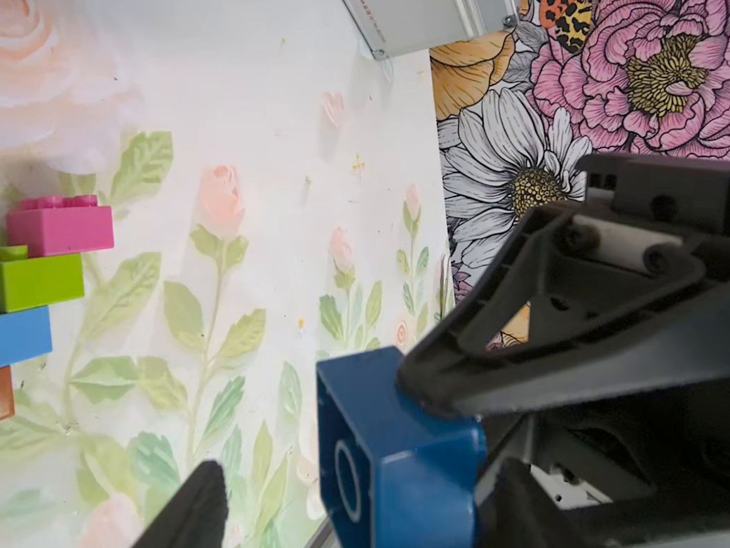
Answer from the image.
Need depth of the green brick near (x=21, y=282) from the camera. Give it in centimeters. ~19.5 centimeters
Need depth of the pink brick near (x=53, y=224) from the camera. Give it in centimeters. ~20.7 centimeters
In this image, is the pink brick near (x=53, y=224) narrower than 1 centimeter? no
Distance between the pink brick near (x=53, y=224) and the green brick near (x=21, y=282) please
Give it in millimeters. ~26 millimeters
